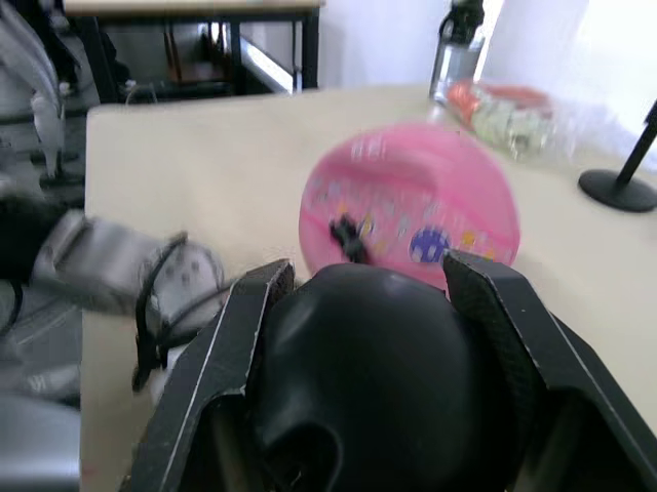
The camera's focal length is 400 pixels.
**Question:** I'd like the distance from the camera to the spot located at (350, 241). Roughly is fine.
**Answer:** I'd say 263 mm.

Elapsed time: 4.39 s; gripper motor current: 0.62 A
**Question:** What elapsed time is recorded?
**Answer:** 4.39 s

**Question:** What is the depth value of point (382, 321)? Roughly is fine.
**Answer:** Close to 65 mm.

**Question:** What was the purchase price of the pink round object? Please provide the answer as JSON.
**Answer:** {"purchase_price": null, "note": "The price cannot be determined from the photo."}

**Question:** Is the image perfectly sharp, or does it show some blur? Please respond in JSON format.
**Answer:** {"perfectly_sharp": false, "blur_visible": true}

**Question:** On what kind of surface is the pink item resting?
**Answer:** A pale, cream-coloured tabletop.

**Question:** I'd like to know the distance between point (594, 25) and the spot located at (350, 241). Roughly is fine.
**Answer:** I get 762 mm.

